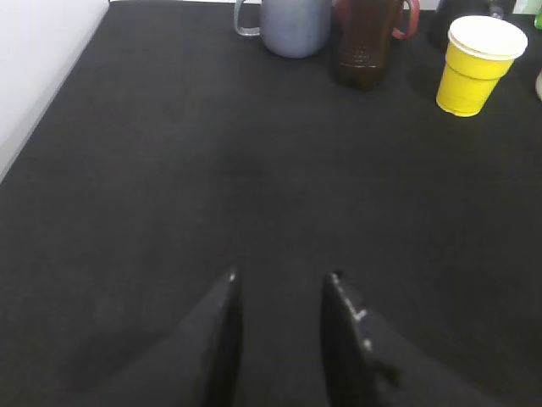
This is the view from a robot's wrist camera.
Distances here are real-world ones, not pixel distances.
Between the spot at (149, 110) and the spot at (418, 291), the distance is 12.6 inches.
Between the spot at (107, 365) and the spot at (495, 159), the distance is 14.7 inches.
Between the spot at (345, 246) and the spot at (61, 33), the distance is 17.5 inches.
The spot at (55, 85) is at a depth of 20.3 inches.
Seen from the camera, the spot at (107, 365) lies at a depth of 10.7 inches.
From the camera's viewpoint, the closer of the spot at (418, 291) and the spot at (149, 110) is the spot at (418, 291).
